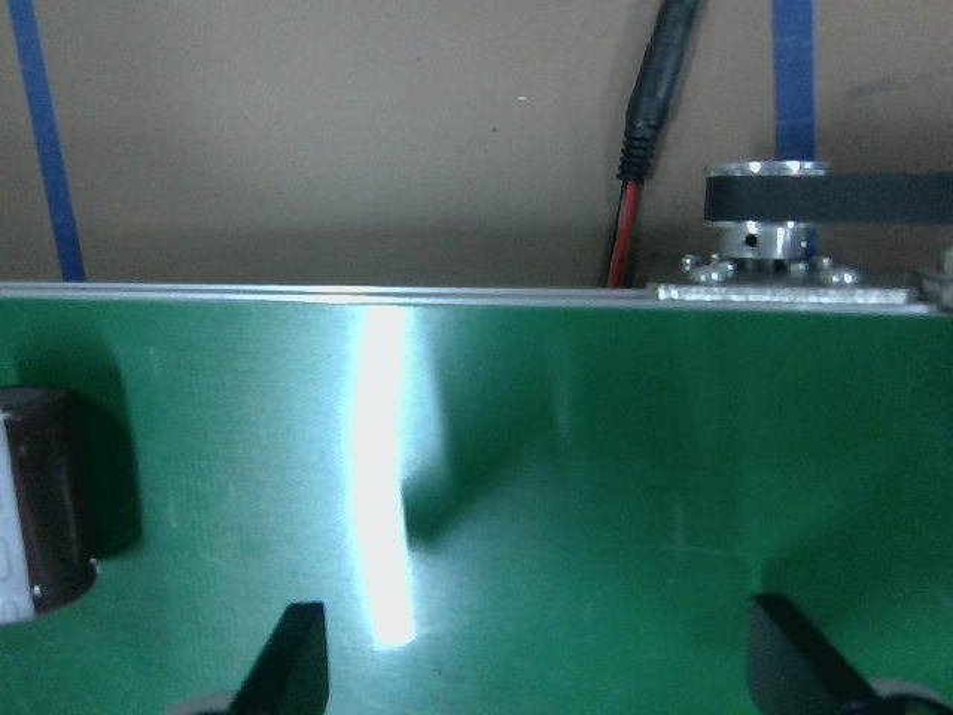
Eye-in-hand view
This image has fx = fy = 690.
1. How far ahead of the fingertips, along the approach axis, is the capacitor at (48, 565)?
0.010 meters.
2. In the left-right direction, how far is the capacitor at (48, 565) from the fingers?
0.118 meters to the left.
